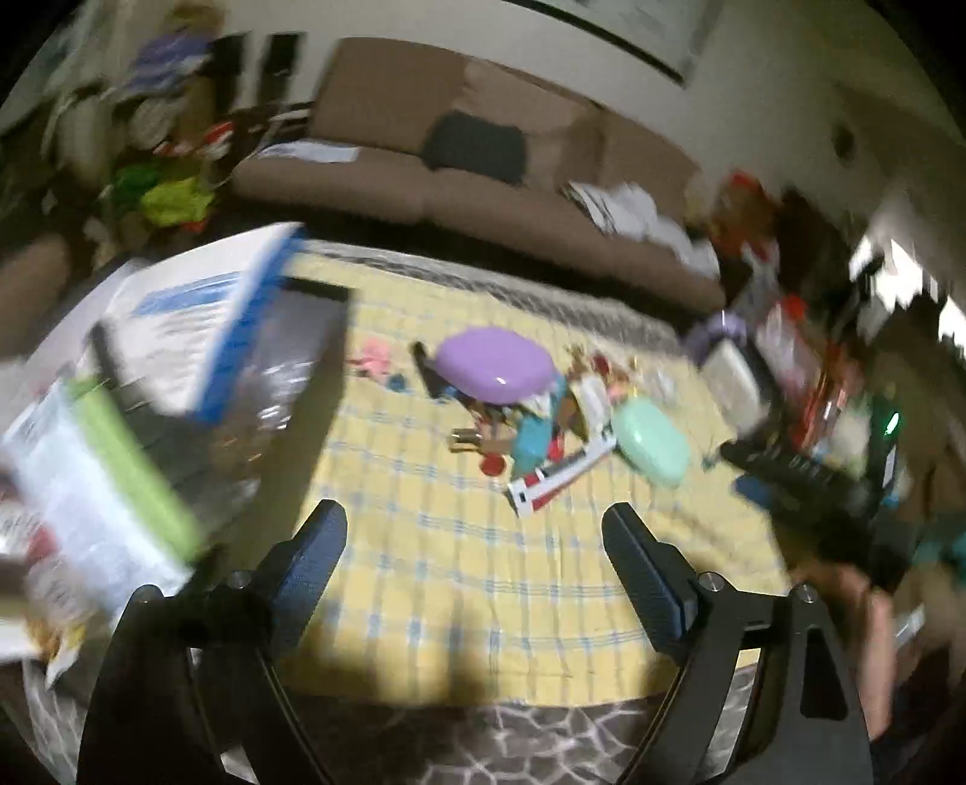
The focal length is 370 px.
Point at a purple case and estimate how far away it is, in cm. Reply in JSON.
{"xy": [492, 363], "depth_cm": 38.2}
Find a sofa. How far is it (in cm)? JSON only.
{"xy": [483, 200], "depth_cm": 98.7}
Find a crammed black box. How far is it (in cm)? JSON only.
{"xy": [320, 365], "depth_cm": 22.3}
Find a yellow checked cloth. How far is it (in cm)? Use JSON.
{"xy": [459, 544], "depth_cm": 28.1}
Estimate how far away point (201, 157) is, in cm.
75.9
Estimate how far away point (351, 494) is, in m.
0.281
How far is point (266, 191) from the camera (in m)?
0.819
